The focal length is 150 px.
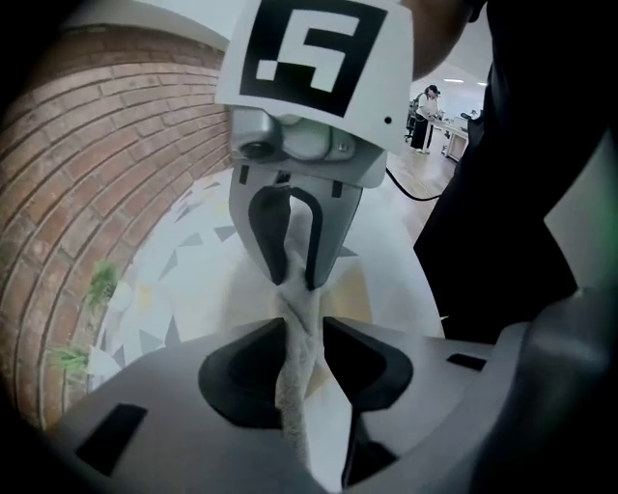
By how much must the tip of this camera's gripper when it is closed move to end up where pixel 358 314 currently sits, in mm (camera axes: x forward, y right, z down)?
(23, 45, 13)

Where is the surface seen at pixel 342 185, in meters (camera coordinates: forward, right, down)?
(0.104, 0.028, -0.047)

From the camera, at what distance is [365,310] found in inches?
5.29

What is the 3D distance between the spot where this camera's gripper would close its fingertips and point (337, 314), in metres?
0.039

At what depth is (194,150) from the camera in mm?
452

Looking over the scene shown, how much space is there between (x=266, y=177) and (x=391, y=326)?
17.8 cm

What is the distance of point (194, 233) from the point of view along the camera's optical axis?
0.260 meters

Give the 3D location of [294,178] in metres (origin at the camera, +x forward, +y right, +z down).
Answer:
(0.107, -0.009, -0.054)

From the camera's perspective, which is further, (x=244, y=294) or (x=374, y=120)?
(x=244, y=294)

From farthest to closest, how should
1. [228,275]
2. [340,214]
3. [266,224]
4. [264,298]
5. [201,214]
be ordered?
[201,214]
[228,275]
[264,298]
[266,224]
[340,214]

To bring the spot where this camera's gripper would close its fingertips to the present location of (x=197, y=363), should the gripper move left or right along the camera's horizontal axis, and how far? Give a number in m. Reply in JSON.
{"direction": "left", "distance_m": 0.043}

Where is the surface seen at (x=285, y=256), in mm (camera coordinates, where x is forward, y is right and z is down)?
(151, -21, 9)

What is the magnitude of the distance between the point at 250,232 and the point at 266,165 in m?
0.059

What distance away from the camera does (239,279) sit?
0.178 metres

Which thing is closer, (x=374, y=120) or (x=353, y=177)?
(x=374, y=120)

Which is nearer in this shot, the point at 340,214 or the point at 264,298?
the point at 340,214

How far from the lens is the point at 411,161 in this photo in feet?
7.163

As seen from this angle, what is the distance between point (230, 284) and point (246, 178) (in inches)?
5.28

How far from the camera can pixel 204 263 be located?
204mm

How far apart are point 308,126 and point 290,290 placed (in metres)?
0.132

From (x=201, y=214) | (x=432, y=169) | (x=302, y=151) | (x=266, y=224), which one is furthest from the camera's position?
(x=432, y=169)

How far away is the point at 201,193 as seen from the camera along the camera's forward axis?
1.277ft

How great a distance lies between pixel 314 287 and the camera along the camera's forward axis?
0.445 feet

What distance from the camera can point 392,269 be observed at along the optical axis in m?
0.156

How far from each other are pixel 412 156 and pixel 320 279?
3706 mm

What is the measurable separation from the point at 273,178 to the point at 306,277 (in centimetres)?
9.2

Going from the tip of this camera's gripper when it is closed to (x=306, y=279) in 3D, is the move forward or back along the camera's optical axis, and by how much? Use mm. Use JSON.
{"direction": "forward", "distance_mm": 27}
